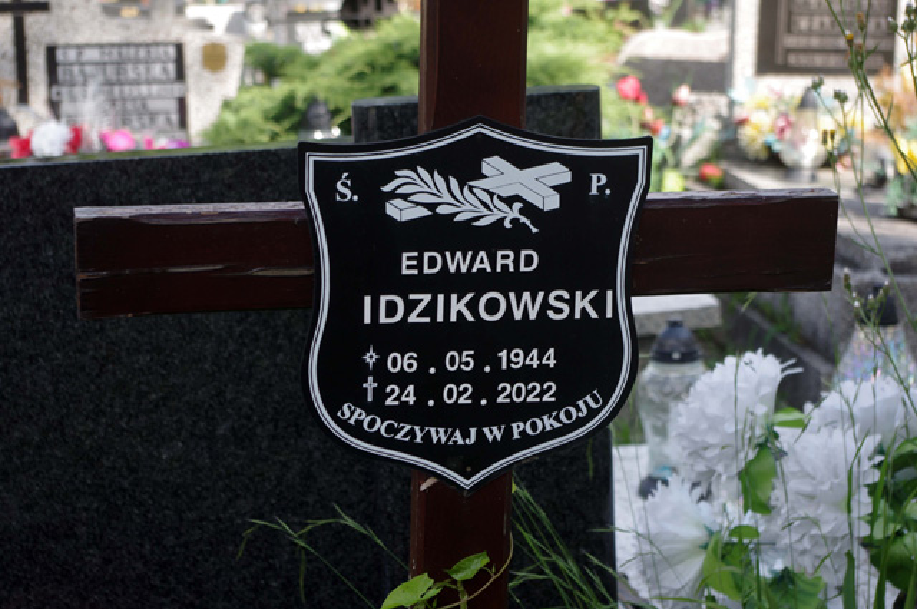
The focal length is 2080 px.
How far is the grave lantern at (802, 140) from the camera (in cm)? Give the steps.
Edges: (818, 101), (789, 174)
True span ≈ 19.7 cm
Span in pixels = sqrt((818 - 789)^2 + (174 - 101)^2) = 79 px
Distance from the camera = focal length * true span / span in pixels = 2080 * 19.7 / 79 = 518.7 cm
